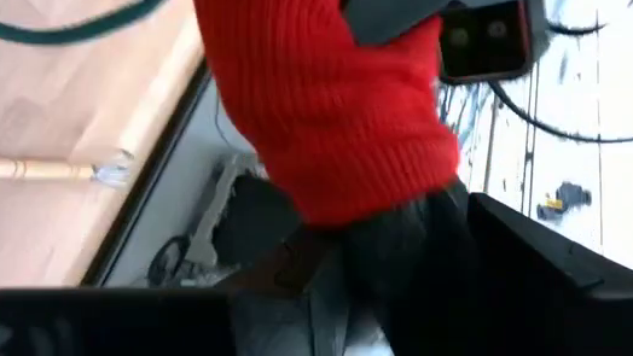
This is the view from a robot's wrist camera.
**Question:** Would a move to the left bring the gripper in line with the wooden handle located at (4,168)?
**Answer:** Yep

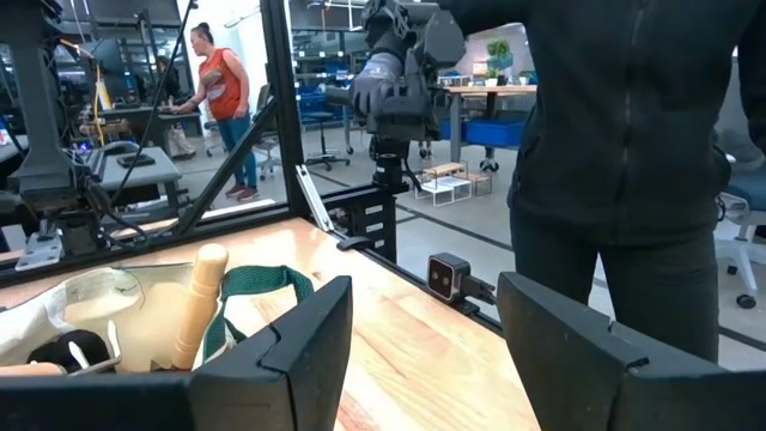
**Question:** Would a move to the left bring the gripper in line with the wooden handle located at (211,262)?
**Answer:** Yep

